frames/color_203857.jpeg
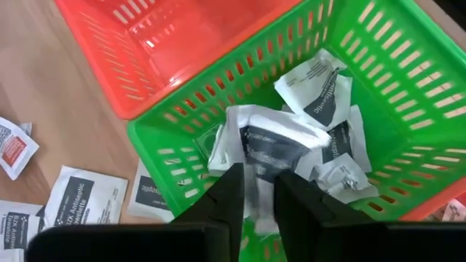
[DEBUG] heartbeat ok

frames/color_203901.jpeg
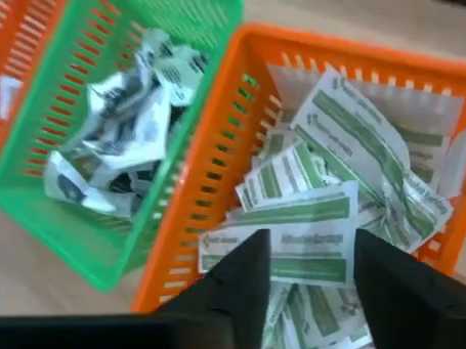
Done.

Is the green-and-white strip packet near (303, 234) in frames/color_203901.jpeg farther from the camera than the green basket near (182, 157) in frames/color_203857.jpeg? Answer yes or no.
No.

